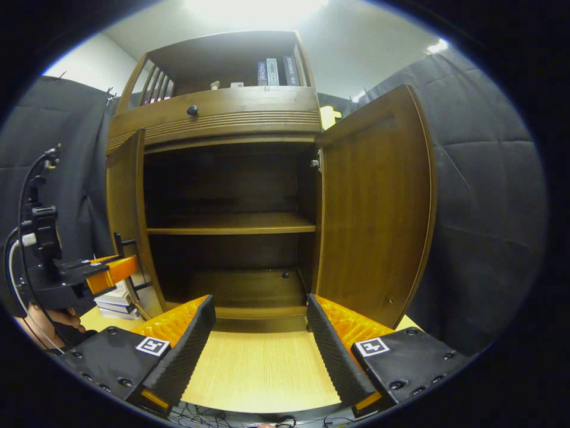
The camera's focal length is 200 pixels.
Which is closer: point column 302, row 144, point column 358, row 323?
Point column 358, row 323.
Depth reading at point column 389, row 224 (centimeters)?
18.4cm.
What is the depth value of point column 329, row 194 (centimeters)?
34.9cm.
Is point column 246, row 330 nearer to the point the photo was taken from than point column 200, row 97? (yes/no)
No.
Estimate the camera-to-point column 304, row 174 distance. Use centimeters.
55.3cm.
